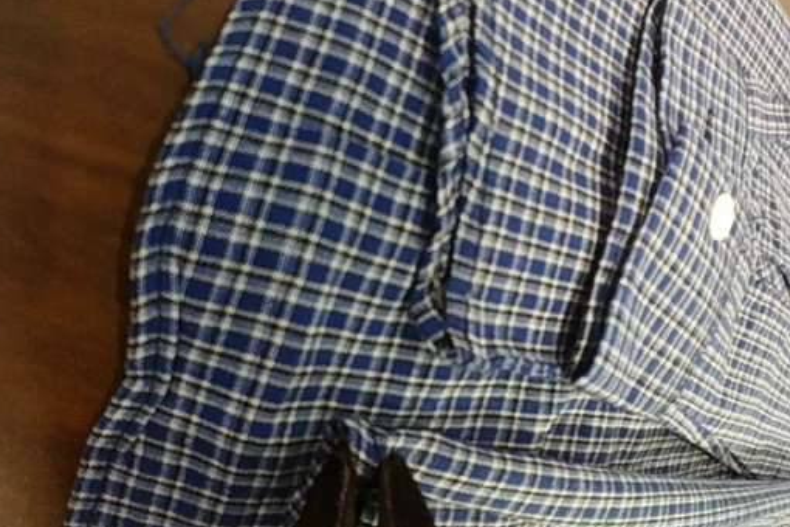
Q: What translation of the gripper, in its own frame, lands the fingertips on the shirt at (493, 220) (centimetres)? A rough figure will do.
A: The gripper should go 2 cm right, 4 cm up and 3 cm forward.
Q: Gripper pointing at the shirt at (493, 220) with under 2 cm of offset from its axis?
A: no
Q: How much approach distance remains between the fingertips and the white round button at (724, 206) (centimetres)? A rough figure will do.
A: Around 6 cm to go.
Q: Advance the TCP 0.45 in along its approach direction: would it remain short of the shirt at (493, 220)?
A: yes
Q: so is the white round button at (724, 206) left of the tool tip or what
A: no
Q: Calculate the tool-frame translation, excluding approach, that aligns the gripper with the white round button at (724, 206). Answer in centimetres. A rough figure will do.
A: Shift 11 cm right and 3 cm up.
